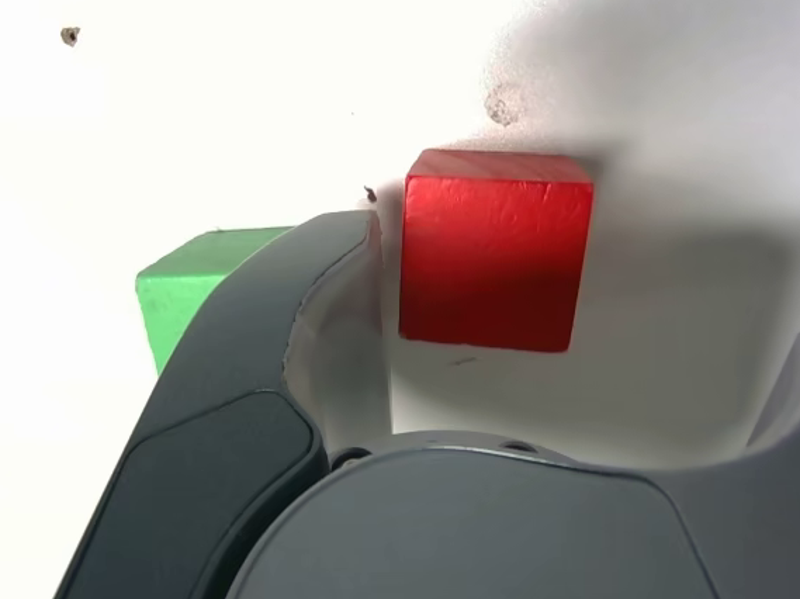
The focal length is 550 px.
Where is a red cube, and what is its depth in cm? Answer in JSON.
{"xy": [492, 250], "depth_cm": 12.1}
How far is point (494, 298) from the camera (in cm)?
12.4
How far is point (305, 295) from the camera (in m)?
0.091
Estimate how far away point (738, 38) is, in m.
0.131
